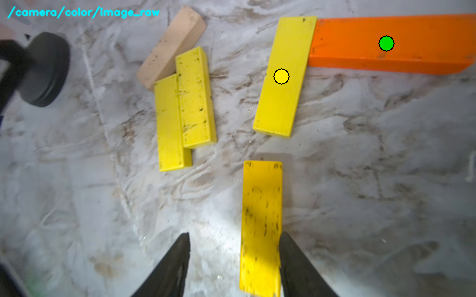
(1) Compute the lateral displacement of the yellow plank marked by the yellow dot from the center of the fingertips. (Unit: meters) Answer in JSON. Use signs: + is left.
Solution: {"left_m": -0.035}
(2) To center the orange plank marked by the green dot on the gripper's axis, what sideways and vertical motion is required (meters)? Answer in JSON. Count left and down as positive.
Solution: {"left_m": -0.100, "down_m": -0.096}
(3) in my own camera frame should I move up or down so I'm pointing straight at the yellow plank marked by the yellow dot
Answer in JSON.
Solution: {"answer": "up"}
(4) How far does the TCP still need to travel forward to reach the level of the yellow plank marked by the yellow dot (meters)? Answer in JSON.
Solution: {"answer_m": 0.078}
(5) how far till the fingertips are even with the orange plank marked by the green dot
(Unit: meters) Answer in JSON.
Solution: {"answer_m": 0.067}
